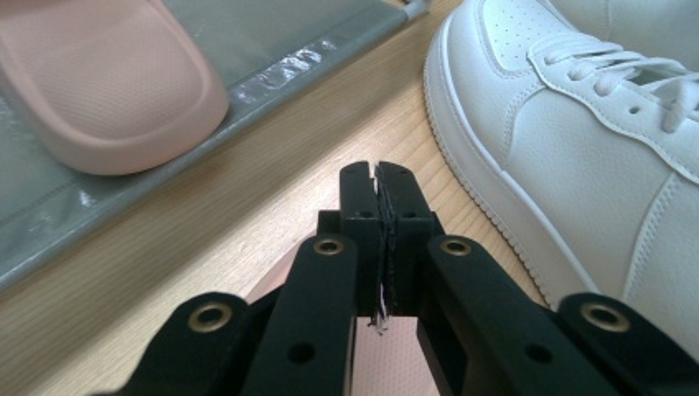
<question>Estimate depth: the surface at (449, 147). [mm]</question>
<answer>It's 222 millimeters away.</answer>
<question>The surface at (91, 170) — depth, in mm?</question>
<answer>The depth is 161 millimeters.</answer>
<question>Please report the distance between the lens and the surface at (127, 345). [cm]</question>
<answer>Somewhere near 15.1 centimeters.</answer>
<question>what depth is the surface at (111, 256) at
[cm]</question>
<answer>Around 16.5 centimeters.</answer>
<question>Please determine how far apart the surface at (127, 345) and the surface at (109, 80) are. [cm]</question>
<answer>About 12.2 centimeters.</answer>
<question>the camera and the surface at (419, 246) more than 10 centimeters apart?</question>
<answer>No.</answer>
